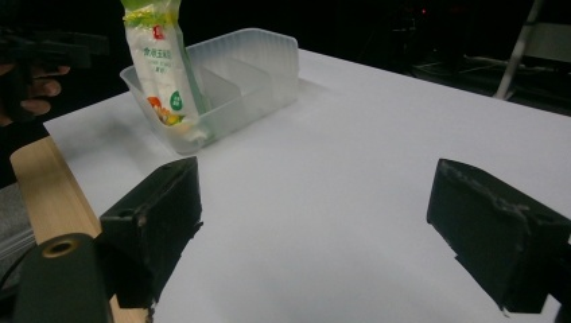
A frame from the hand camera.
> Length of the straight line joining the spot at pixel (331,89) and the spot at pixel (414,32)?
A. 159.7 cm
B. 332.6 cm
A. 159.7 cm
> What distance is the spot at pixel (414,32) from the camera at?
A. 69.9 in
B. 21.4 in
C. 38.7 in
A. 69.9 in
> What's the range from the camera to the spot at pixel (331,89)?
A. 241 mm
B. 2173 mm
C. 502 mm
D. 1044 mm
C. 502 mm
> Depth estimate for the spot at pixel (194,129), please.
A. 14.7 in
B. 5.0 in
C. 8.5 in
A. 14.7 in
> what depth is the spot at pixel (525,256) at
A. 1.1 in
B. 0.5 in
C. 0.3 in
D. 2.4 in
D. 2.4 in
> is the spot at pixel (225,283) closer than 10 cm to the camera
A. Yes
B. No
B. No
